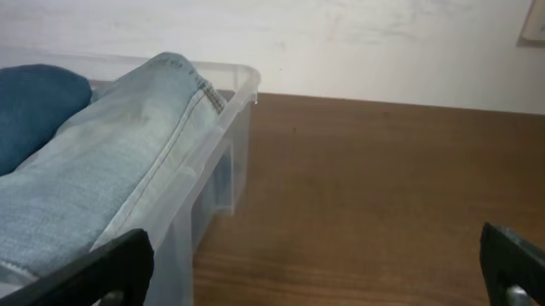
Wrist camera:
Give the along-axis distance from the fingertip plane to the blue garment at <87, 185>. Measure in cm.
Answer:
8.5 cm in the pointing direction.
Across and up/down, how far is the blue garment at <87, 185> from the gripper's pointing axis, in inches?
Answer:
Shift 5.1 in left and 1.5 in down.
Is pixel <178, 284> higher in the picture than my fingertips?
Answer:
No.
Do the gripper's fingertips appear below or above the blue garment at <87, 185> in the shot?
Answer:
In the shot, the gripper's fingertips are below the blue garment at <87, 185>.
